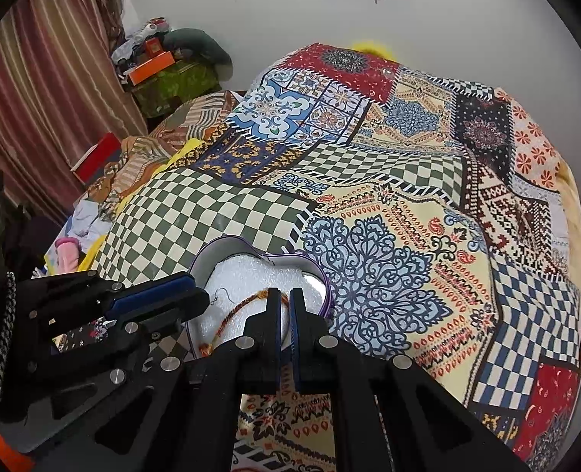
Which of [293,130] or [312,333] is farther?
[293,130]

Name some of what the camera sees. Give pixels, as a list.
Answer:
- thin wire hook [223,293]
- striped curtain [50,99]

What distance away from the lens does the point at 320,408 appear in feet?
0.346

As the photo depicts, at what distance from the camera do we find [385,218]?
19.4 cm

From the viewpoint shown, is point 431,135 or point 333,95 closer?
point 431,135

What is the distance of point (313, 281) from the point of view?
0.153m

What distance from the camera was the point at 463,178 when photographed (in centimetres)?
21.6

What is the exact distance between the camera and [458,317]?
0.118 m

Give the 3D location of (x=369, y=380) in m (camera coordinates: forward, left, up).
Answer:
(0.064, -0.026, -0.047)

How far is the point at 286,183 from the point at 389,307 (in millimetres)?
153

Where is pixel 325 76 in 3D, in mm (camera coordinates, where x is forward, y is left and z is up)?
(389, -72, 314)

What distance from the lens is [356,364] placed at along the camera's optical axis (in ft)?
0.217

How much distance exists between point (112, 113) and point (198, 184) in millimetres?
1661

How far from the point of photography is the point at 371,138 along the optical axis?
13.49 inches

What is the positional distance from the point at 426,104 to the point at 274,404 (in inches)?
21.68

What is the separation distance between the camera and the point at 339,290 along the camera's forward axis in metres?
0.168

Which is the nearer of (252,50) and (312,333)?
(312,333)

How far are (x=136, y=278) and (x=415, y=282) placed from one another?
0.803 ft
